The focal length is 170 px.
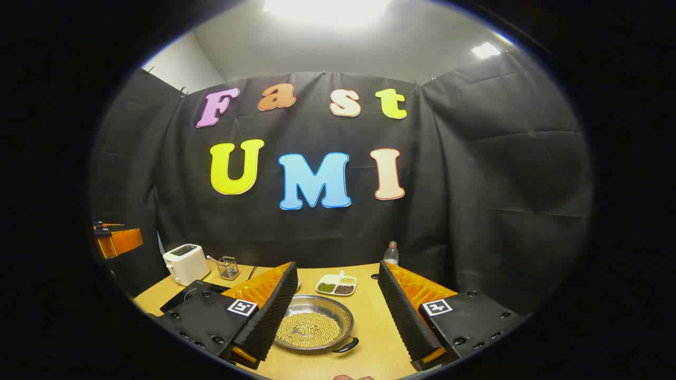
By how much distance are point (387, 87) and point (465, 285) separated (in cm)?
140.6

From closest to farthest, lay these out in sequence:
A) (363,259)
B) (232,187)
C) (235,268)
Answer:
(235,268) → (232,187) → (363,259)

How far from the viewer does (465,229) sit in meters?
0.667

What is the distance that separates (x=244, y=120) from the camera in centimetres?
75.9

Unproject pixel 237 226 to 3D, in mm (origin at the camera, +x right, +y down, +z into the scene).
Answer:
(-537, 191, 765)

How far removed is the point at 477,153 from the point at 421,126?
1.283 ft

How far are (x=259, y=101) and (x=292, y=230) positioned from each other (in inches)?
33.69

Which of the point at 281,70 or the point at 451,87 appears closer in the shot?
the point at 451,87

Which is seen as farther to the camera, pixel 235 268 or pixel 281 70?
pixel 281 70

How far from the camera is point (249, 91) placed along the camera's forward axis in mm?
754

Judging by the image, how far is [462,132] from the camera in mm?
702

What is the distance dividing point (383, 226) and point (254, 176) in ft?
2.408

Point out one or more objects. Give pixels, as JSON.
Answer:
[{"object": "bench", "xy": [369, 322]}]

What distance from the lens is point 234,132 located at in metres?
0.752

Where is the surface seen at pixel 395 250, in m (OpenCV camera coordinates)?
(0.219, 0.252, 0.606)

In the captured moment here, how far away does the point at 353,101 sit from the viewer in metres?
0.851

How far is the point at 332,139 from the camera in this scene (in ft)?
2.740

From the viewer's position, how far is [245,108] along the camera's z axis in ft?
2.485
